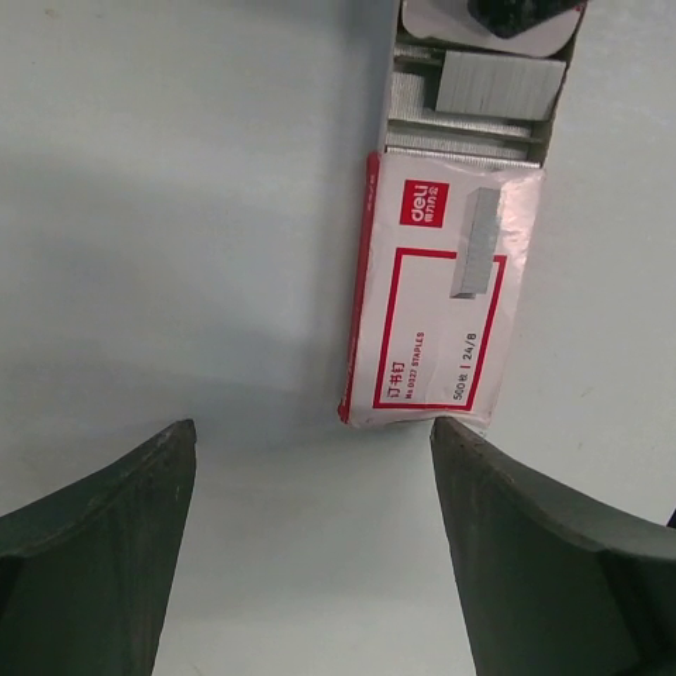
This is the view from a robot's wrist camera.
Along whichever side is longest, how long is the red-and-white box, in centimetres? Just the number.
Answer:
6.3
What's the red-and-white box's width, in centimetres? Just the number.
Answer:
3.9
